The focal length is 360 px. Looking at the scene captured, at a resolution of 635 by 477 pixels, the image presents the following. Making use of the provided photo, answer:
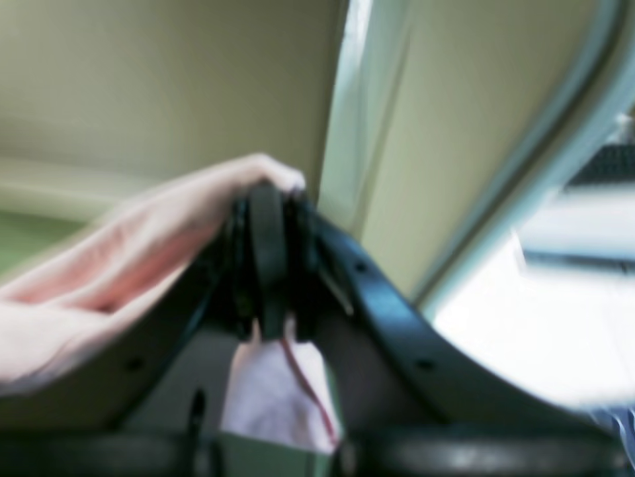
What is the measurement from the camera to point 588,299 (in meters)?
0.608

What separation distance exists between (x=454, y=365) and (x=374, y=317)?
15 mm

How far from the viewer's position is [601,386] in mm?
528

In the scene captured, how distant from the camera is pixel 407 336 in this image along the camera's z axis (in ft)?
0.214

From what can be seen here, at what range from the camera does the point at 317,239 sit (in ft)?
0.311

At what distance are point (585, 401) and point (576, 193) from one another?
406 millimetres

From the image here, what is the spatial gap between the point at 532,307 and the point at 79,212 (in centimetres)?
73.6

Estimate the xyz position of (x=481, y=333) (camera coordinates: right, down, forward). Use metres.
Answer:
(0.236, 0.138, 0.549)

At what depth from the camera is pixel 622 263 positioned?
659 millimetres

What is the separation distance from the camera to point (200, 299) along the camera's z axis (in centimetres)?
7.5

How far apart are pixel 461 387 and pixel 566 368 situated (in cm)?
60.1

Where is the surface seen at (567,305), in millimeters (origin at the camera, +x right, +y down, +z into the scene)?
(384, 103, 597)

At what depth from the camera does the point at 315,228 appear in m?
0.097

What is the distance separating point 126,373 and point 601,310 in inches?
28.47

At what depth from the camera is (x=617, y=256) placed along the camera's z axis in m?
0.665

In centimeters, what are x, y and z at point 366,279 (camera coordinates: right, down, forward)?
(1.0, 0.9, 8.0)

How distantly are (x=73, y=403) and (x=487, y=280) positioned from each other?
63.7 centimetres

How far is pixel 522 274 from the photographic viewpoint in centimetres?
62.0
